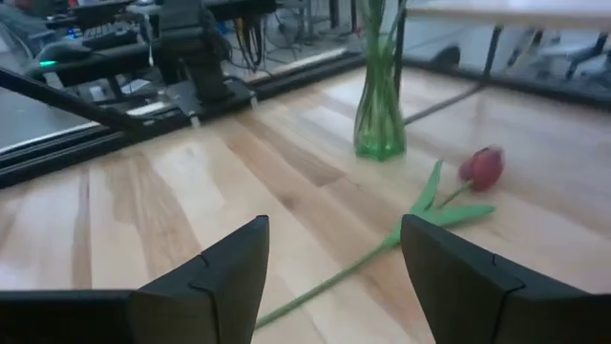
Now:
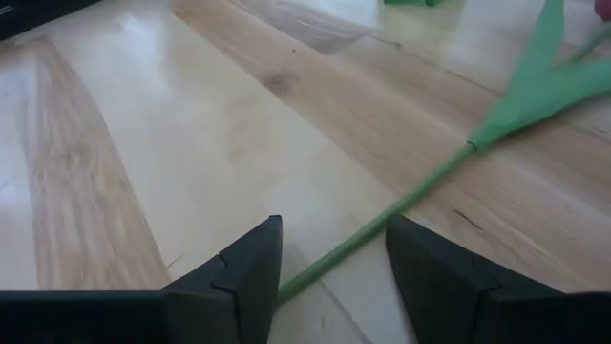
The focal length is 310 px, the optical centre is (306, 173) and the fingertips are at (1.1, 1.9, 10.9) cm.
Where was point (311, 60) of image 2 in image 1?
[308, 189]
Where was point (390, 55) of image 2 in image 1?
[352, 191]
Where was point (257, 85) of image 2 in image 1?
[276, 201]
